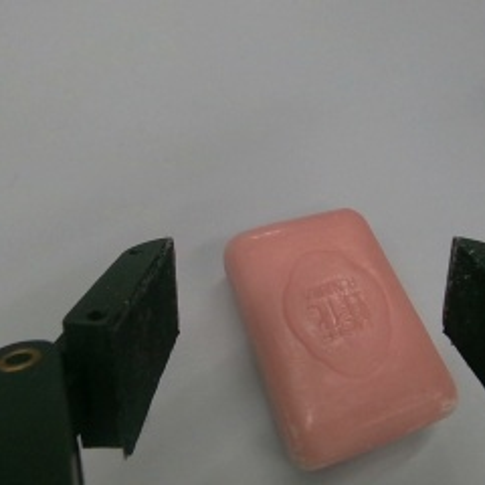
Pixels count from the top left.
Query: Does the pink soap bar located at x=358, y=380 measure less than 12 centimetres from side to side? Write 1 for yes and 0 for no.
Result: 1
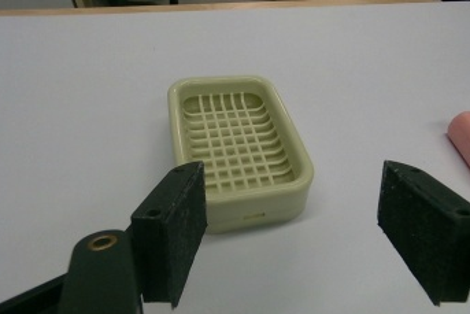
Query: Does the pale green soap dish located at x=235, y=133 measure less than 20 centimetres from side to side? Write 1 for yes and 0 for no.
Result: 1
